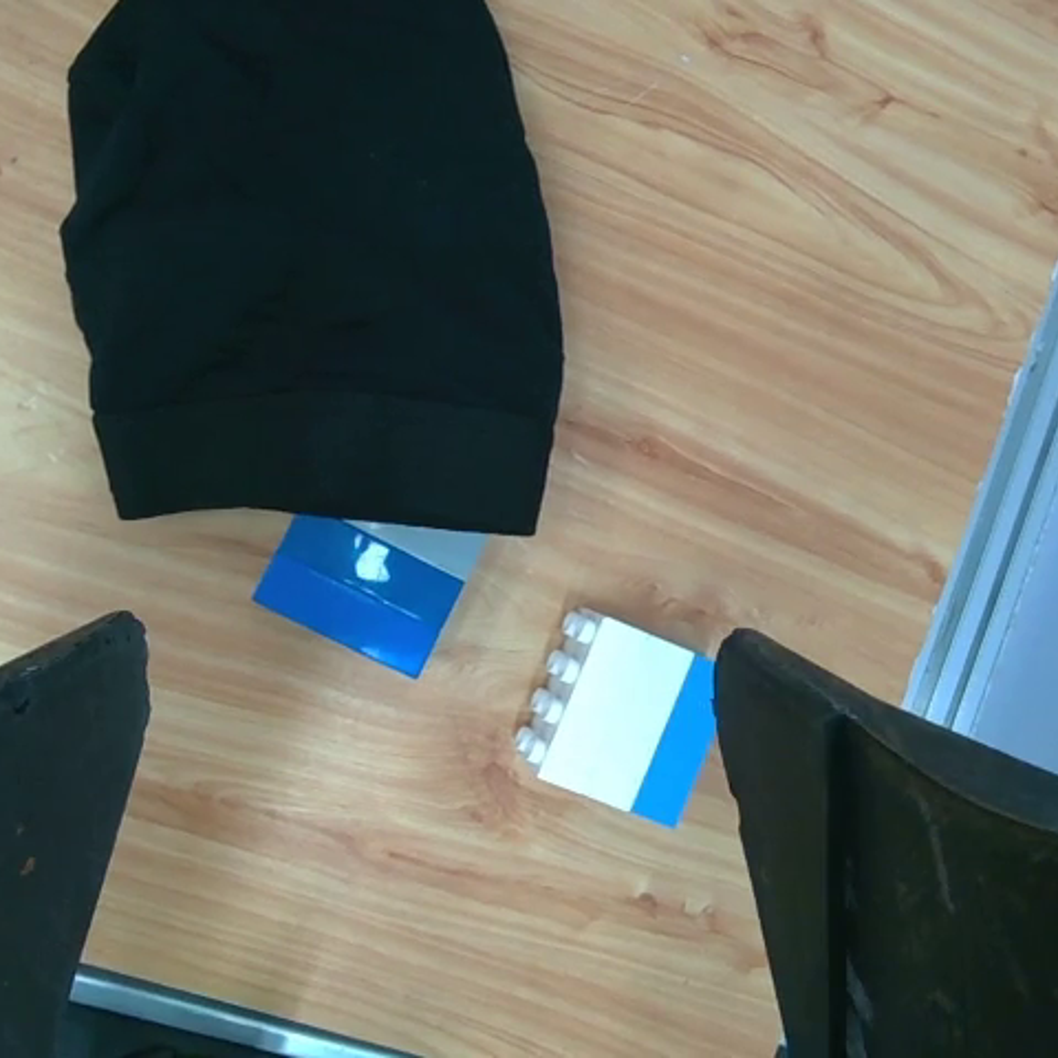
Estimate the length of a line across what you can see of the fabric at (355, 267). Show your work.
True size ≈ 16.4 cm
Edge pixels: (69, 267), (552, 267)
Size in pixels = 552 − 69 = 483 px
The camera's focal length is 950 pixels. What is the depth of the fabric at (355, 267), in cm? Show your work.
Depth = focal length × true size / size in pixels = 950 × 16.4 / 483 = 32.3 cm
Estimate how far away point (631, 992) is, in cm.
38.5
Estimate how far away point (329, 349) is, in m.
0.313
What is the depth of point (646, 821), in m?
0.383
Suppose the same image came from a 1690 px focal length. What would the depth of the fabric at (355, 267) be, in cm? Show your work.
Depth = focal length × true size / size in pixels = 1690 × 16.4 / 483 = 57.4 cm
